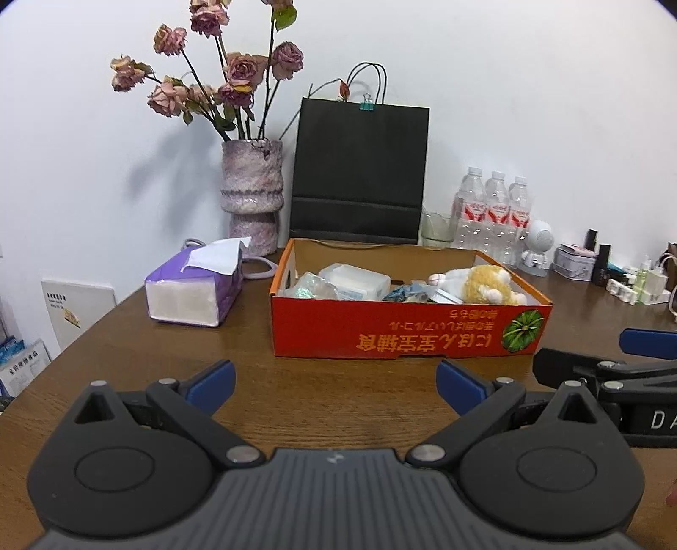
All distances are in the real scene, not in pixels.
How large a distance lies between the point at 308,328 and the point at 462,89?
0.660 meters

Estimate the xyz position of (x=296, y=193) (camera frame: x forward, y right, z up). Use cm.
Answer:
(58.9, -7.8, 17.6)

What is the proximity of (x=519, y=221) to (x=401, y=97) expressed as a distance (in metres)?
0.399

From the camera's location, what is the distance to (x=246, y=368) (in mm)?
306

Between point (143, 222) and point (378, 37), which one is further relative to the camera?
point (143, 222)

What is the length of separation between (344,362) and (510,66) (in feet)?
2.590

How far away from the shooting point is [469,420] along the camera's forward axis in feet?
0.232

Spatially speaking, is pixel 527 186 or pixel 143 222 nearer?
pixel 527 186

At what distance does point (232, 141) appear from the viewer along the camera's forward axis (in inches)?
21.46

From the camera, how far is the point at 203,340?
34.5cm

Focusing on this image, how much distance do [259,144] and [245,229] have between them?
17.6cm

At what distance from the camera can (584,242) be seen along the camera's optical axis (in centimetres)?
71.4

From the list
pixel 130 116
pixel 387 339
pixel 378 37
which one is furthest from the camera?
pixel 130 116

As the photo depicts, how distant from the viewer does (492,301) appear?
34.0cm

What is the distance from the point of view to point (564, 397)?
0.072 meters

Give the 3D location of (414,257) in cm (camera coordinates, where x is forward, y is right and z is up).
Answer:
(52.6, 13.2, 4.7)

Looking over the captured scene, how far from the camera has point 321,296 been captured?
0.346m

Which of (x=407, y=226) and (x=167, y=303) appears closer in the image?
(x=167, y=303)

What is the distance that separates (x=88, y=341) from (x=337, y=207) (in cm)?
48.5

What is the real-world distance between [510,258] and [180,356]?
29.00 inches

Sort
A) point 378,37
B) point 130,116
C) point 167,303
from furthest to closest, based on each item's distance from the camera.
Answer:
point 130,116 > point 378,37 > point 167,303

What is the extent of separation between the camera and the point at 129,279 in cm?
79.4

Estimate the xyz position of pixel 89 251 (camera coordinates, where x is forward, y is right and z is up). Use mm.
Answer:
(764, -773, 104)
